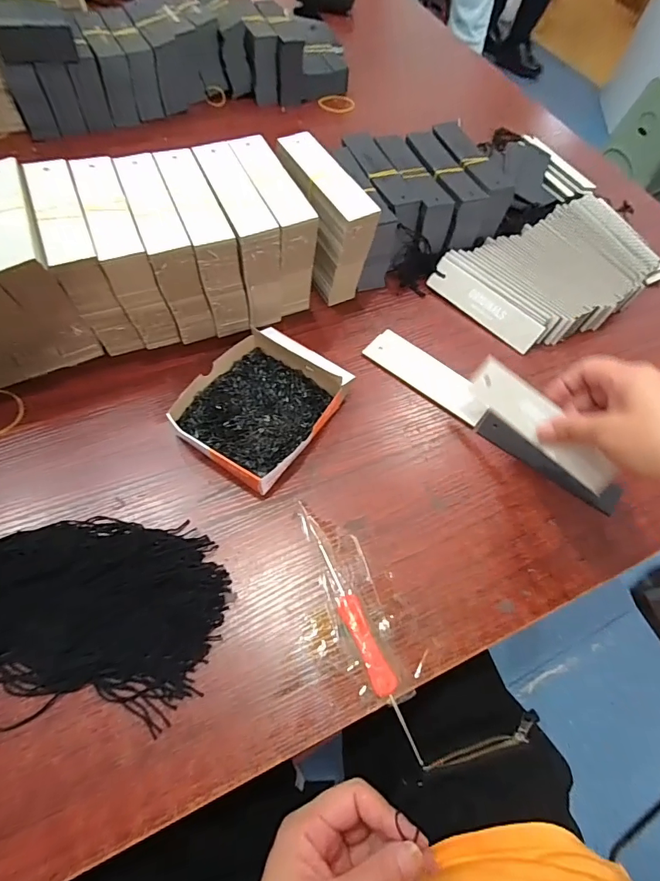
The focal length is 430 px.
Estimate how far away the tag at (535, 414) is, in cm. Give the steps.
Edge pixels: (472, 379), (613, 483)
Physical size ≈ 13.7 cm
Size in the image = √((613 − 472)² + (483 − 379)²) = 175 px
Depth = focal length × physical size / size in the image = 430 × 13.7 / 175 = 33.7 cm
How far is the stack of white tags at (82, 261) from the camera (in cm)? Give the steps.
Edge pixels: (35, 162), (117, 355)
Physical size ≈ 18.1 cm
Size in the image = √((117 − 35)² + (355 − 162)²) = 210 px
Depth = focal length × physical size / size in the image = 430 × 18.1 / 210 = 37.1 cm
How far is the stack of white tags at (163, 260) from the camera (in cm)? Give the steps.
Edge pixels: (133, 155), (202, 340)
Physical size ≈ 17.6 cm
Size in the image = √((202 − 133)² + (340 − 155)²) = 197 px
Depth = focal length × physical size / size in the image = 430 × 17.6 / 197 = 38.4 cm
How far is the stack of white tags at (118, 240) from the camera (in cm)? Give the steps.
Edge pixels: (84, 159), (158, 347)
Physical size ≈ 17.8 cm
Size in the image = √((158 − 84)² + (347 − 159)²) = 202 px
Depth = focal length × physical size / size in the image = 430 × 17.8 / 202 = 37.9 cm
